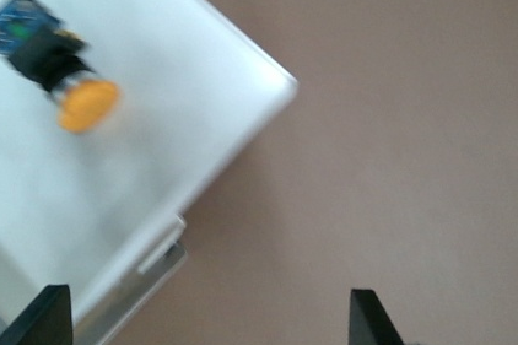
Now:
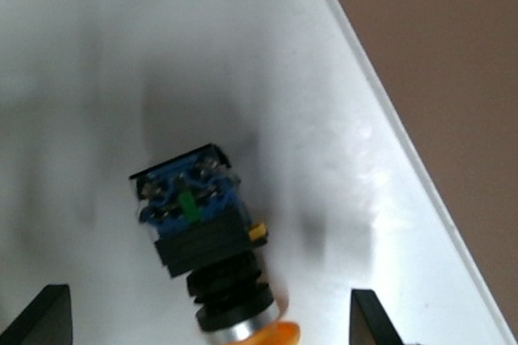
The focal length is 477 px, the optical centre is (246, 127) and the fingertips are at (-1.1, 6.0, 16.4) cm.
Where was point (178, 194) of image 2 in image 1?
[7, 26]
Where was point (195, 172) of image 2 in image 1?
[13, 10]
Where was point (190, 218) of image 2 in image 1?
[23, 38]
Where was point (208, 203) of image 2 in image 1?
[28, 25]
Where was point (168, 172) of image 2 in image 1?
out of view
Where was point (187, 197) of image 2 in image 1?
[15, 26]
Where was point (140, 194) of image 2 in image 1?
out of view
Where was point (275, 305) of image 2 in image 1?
[91, 72]
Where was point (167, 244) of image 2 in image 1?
[15, 57]
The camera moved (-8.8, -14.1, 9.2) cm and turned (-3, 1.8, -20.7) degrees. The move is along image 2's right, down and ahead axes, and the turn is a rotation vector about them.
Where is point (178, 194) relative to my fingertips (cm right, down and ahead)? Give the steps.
In image 1: (7, 26)
Lens distortion: small
Without the rotation = (7, 26) rotated by (3, -1.8, 20.7) degrees = (42, -85)
Disparity in y = -85 − 194 = -279 px
Pixels from centre = -85 − 127 = -212 px
Depth = (focal length × move down − pixels from centre × move ahead) ÷ disparity = (477 × (-14.1) − (-212) × 9.2) ÷ (-279) = (-6725.7 − (-1950.4)) ÷ (-279) = -4775.3 ÷ (-279) = 17.1 cm
Right of the camera = (x − centre x) × depth ÷ focal length = (178 − 246) × 17.1 ÷ 477 = -2.4 cm
Down from the camera = (y − centre y) × depth ÷ focal length = (194 − 127) × 17.1 ÷ 477 = 2.4 cm
From the fingertips = (right, down, depth) − fingertips = (-2.4, 2.4, 17.1) − (-1.1, 6.0, 16.4) = (-1.3, -3.6, 0.7) cm
Is that point where the fingertips would close? no
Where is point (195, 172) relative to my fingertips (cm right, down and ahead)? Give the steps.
In image 1: (13, 10)
Lens distortion: small
Without the rotation = (13, 10) rotated by (3, -1.8, 20.7) degrees = (53, -99)
Disparity in y = -99 − 172 = -271 px
Pixels from centre = -99 − 127 = -226 px
Depth = (focal length × move down − pixels from centre × move ahead) ÷ disparity = (477 × (-14.1) − (-226) × 9.2) ÷ (-271) = (-6725.7 − (-2079.2)) ÷ (-271) = -4646.5 ÷ (-271) = 17.1 cm
Right of the camera = (x − centre x) × depth ÷ focal length = (195 − 246) × 17.1 ÷ 477 = -1.8 cm
Down from the camera = (y − centre y) × depth ÷ focal length = (172 − 127) × 17.1 ÷ 477 = 1.6 cm
From the fingertips = (right, down, depth) − fingertips = (-1.8, 1.6, 17.1) − (-1.1, 6.0, 16.4) = (-0.7, -4.4, 0.7) cm
Is that point where the fingertips would close? no
